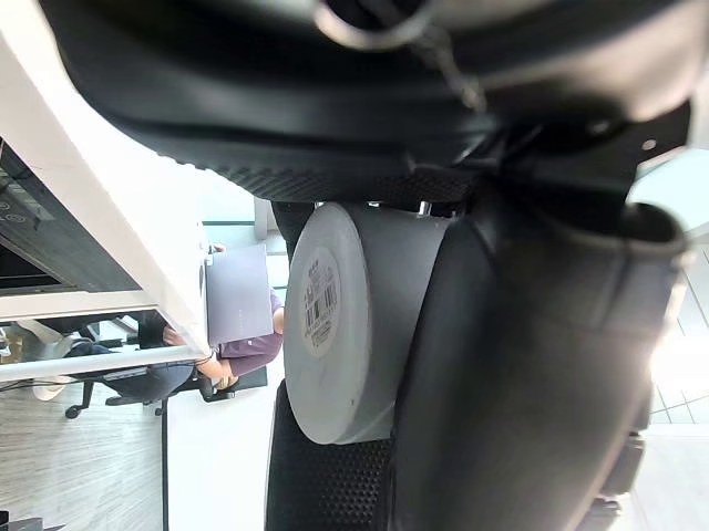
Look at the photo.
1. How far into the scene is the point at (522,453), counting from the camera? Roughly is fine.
It's about 5 cm away.
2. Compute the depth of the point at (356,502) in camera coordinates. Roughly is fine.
I'd say 8 cm.
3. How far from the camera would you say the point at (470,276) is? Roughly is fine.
Its depth is about 5 cm.
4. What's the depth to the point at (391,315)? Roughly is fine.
Roughly 7 cm.
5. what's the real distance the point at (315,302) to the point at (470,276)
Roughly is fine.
They're about 4 cm apart.
